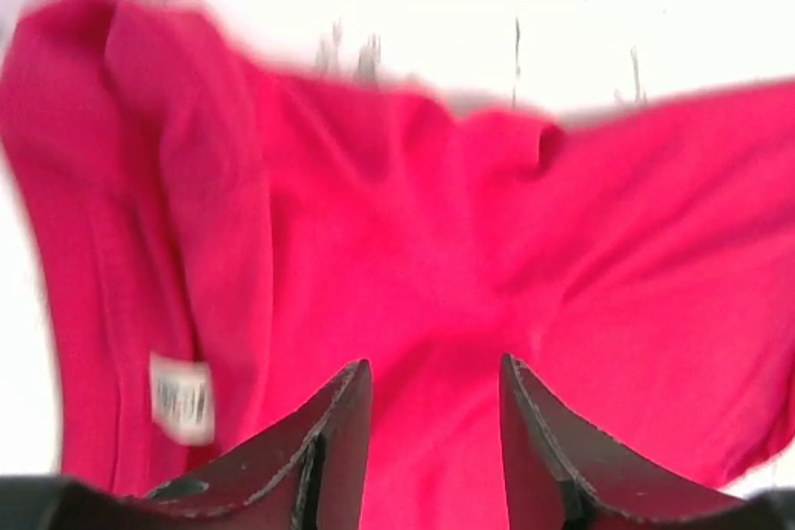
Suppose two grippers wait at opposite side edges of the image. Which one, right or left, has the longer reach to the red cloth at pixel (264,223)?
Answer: right
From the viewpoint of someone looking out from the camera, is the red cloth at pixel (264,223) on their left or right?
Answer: left
